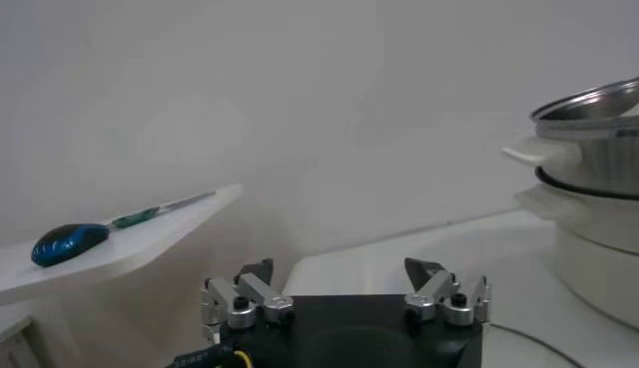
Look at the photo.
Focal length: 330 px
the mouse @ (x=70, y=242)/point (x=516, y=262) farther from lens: point (x=516, y=262)
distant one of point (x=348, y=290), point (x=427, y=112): point (x=427, y=112)
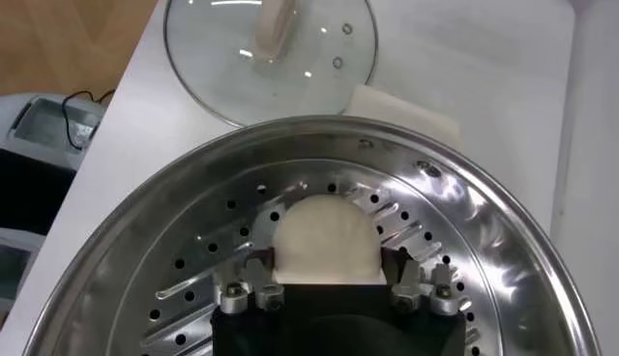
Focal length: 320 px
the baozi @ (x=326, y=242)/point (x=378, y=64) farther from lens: point (x=378, y=64)
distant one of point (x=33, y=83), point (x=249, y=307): point (x=33, y=83)
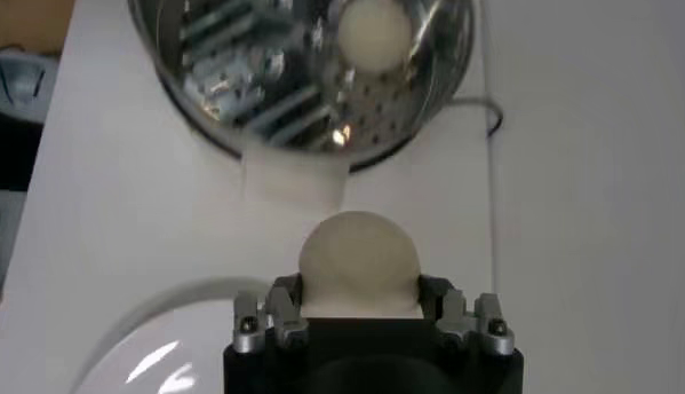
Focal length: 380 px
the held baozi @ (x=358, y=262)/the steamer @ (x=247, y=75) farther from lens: the steamer
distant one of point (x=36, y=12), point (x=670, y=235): point (x=36, y=12)
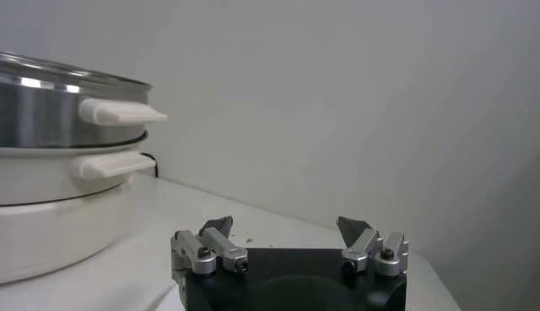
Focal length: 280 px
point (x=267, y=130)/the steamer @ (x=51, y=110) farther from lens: point (x=267, y=130)
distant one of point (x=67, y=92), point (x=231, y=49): point (x=231, y=49)
